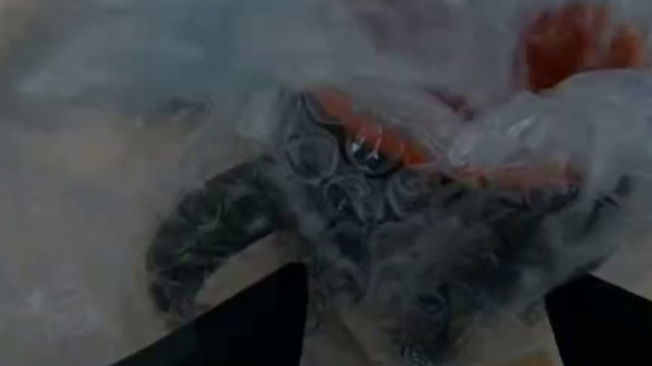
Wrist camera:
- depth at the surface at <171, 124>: 10.4 in
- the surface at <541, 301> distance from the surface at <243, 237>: 2.5 in
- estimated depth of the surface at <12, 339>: 7.3 in
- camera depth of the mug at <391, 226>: 3.6 in
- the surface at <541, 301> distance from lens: 4.0 in
